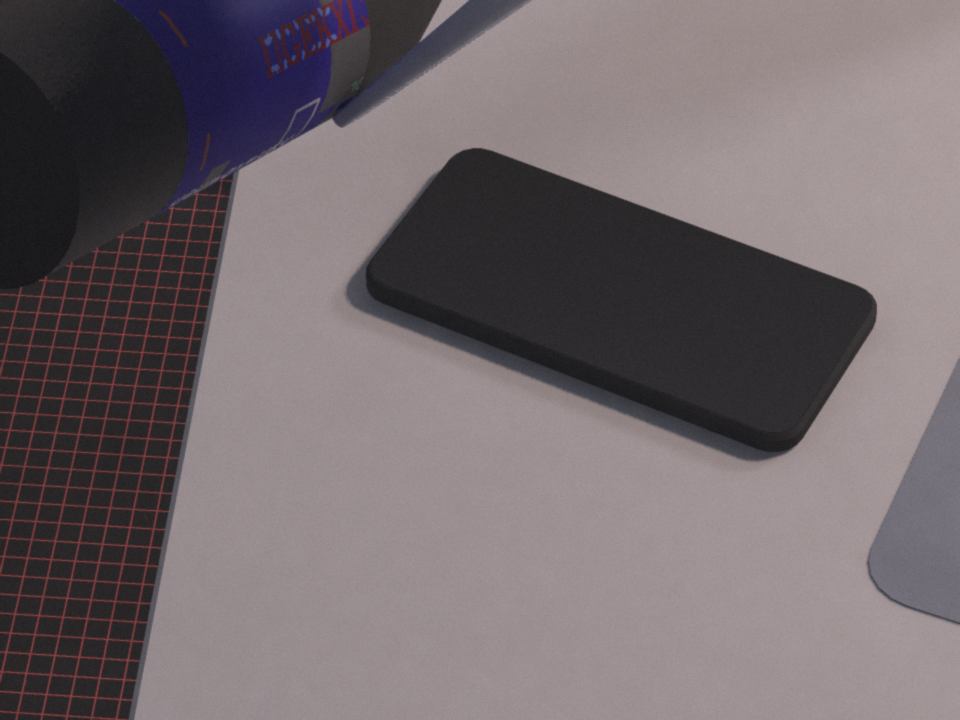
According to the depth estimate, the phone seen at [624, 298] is 113.6 centimetres from the camera.
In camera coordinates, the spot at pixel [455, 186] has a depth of 117.1 centimetres.
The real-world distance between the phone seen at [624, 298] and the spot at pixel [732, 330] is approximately 3.6 centimetres.
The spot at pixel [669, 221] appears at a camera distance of 115.9 centimetres.
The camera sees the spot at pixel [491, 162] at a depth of 117.8 centimetres.
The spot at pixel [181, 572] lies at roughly 107.1 centimetres from the camera.
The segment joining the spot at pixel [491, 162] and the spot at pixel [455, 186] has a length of 1.6 centimetres.
